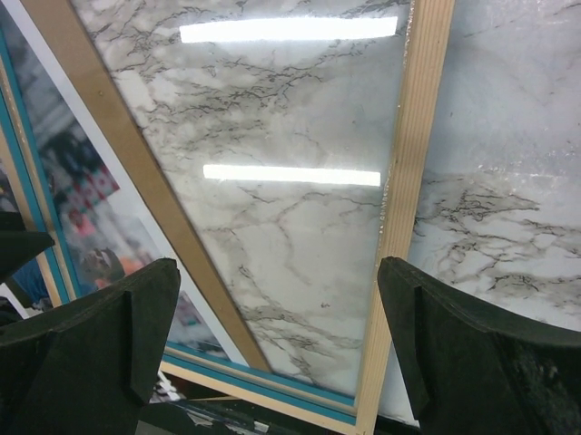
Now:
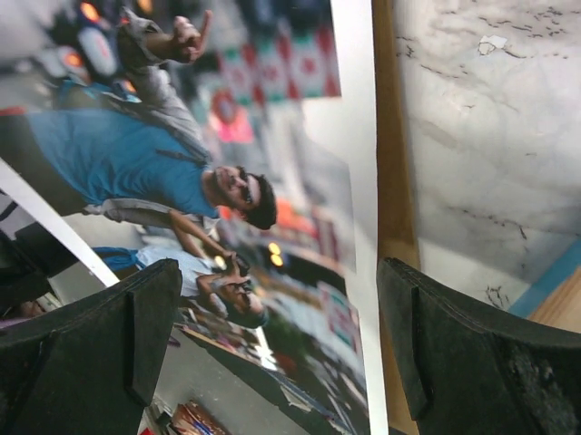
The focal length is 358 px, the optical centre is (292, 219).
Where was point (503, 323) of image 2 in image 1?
on the gripper
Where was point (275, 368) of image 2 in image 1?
[178, 396]
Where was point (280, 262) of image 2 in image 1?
hidden
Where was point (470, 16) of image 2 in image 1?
[169, 147]
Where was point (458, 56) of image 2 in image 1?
[172, 162]
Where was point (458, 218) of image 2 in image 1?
[209, 234]
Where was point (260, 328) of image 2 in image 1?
hidden
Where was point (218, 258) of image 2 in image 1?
hidden
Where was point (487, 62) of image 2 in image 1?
[183, 163]
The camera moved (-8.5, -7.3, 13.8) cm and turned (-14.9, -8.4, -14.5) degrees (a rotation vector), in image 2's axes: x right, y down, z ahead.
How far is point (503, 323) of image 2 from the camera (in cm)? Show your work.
Same point in image 1: it moves with the camera, so can't triangulate
Estimated depth ≈ 7.7 cm
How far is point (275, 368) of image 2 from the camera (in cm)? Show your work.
Same point in image 1: (178, 396)
Lens distortion: small
Without the rotation = (178, 396) rotated by (14.9, 8.4, 14.5) degrees = (215, 264)
Parallax in y = 264 - 368 = -104 px
Pixels from centre = 264 - 219 = 45 px
Depth = (focal length · move down - pixels from centre · move ahead) / parallax = (358 · (-7.3) - 45 · 13.8) / (-104) = (-2613.4 - 621) / (-104) = -3234.4 / (-104) = 31.1 cm
